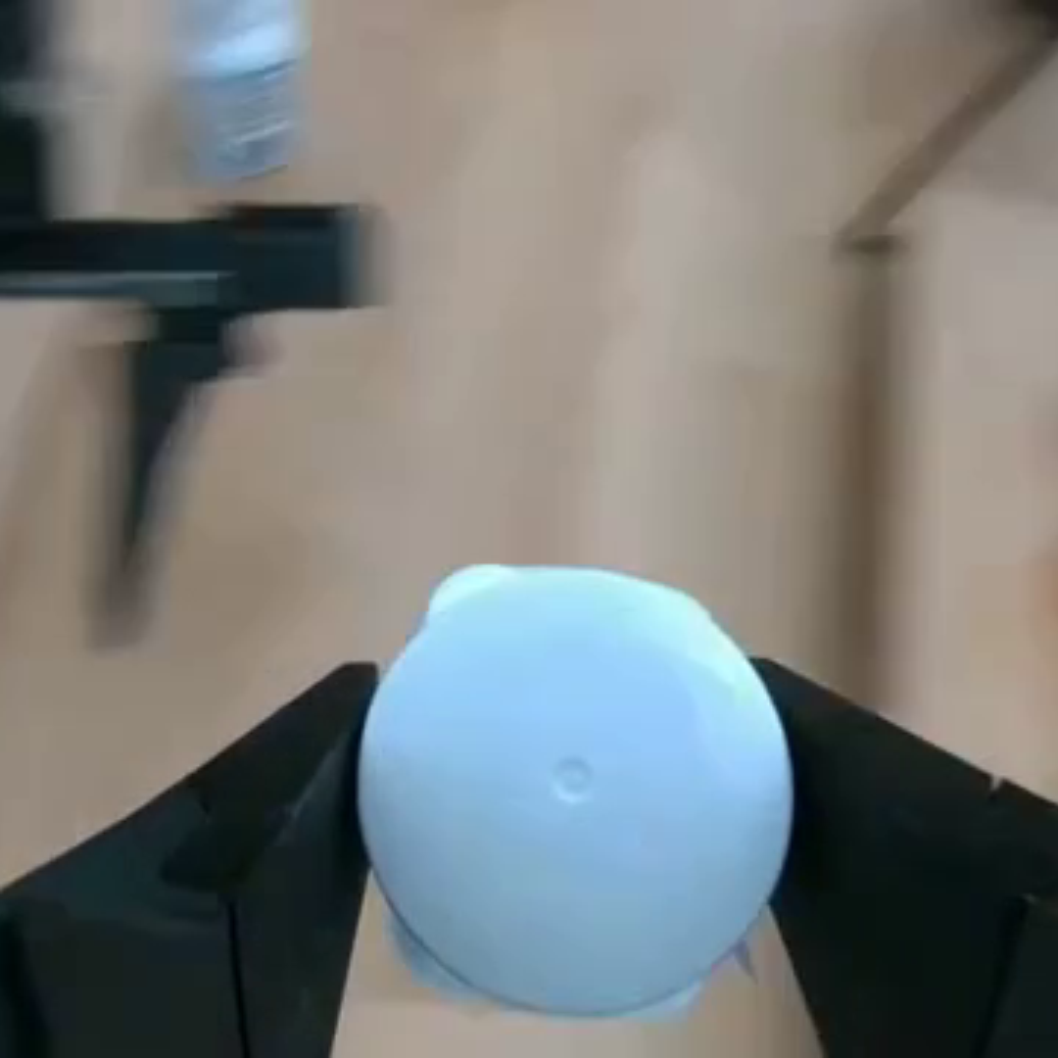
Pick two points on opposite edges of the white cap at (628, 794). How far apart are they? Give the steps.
Real size ≈ 3.8 cm
Opposite edges: (359, 780), (790, 804)
Size in pixels = √((790 − 359)² + (804 − 780)²) = 432 px
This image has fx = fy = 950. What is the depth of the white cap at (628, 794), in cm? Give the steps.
Distance from the camera = focal length × real size / size in pixels = 950 × 3.8 / 432 = 8.4 cm
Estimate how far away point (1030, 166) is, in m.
0.43
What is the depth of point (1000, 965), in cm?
6.0
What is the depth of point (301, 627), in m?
0.32
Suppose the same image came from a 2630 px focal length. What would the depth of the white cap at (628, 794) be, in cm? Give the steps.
Distance from the camera = focal length × real size / size in pixels = 2630 × 3.8 / 432 = 23.1 cm
